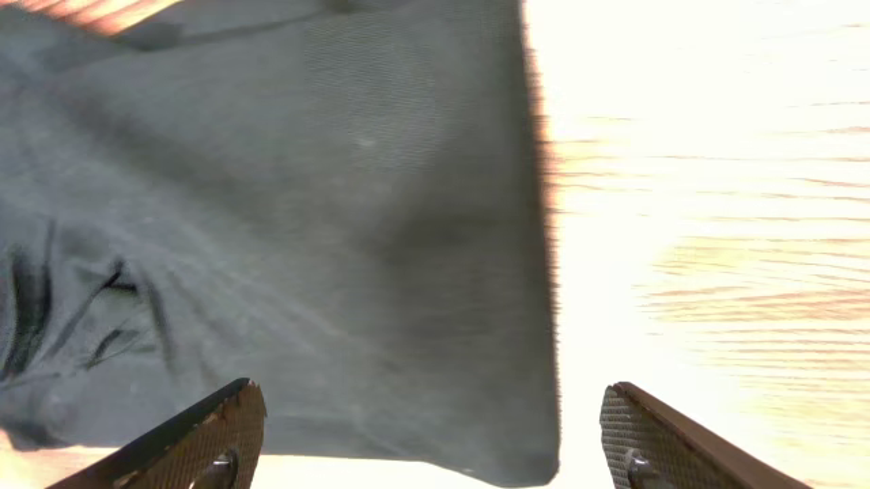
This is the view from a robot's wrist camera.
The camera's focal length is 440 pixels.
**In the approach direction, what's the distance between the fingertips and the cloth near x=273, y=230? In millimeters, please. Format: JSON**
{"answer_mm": 127}

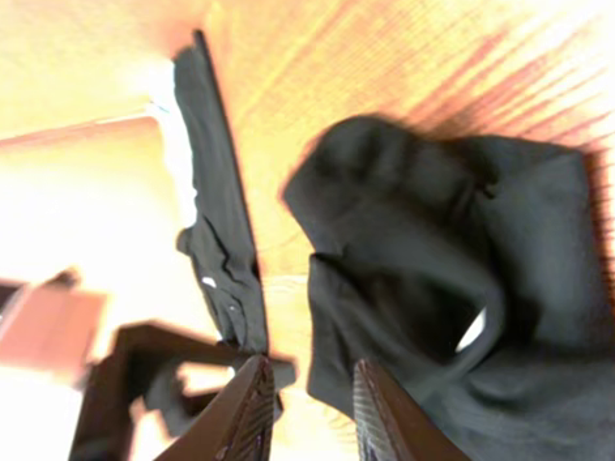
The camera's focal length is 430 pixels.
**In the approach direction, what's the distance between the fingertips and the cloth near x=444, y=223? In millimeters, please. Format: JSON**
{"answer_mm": 141}

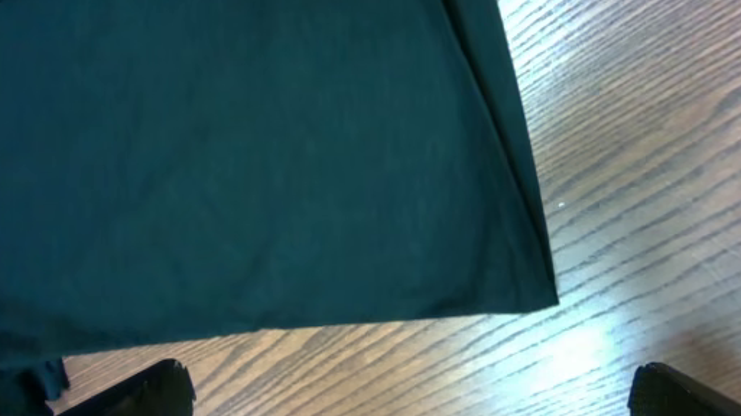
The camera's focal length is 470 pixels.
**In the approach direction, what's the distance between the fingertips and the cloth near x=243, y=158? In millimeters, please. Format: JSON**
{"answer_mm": 184}

